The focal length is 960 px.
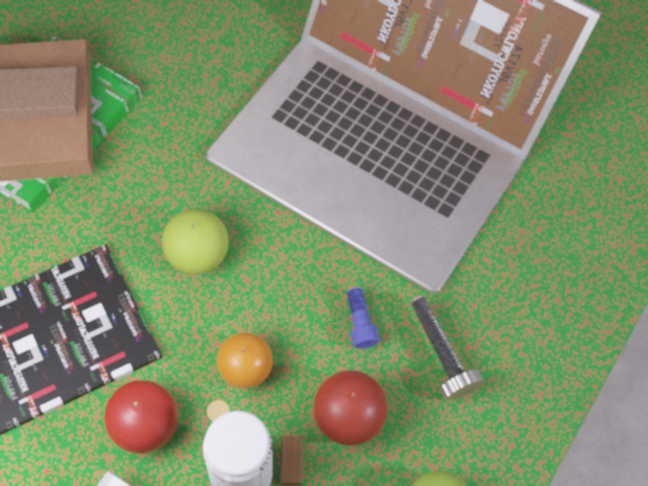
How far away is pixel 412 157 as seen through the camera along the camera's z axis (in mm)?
1221

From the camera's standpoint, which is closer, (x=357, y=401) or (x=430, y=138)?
(x=357, y=401)

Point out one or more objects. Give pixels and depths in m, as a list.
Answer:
- coin (217, 409): 1.071 m
- bolt (446, 354): 1.082 m
- laptop (405, 120): 1.247 m
- block (292, 461): 1.037 m

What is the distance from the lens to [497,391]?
3.602 feet

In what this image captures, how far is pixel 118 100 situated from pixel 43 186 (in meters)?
0.151

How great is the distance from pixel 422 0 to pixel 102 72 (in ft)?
1.377

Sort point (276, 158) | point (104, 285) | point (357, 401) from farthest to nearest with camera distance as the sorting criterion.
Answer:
point (276, 158) → point (104, 285) → point (357, 401)

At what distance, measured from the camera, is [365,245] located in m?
1.162

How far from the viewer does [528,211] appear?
1.208 metres

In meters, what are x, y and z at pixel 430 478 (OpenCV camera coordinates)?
(0.111, 0.244, 0.995)

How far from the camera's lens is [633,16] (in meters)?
1.361

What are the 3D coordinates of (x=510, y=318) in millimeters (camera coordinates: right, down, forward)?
(221, 89, 1140)

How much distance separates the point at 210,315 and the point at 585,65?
0.622 metres

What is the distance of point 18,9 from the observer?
131.6 centimetres

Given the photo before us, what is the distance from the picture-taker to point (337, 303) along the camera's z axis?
1.139 meters

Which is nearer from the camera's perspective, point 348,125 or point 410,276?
point 410,276

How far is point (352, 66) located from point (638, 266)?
0.449m

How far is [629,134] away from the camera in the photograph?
126.9 centimetres
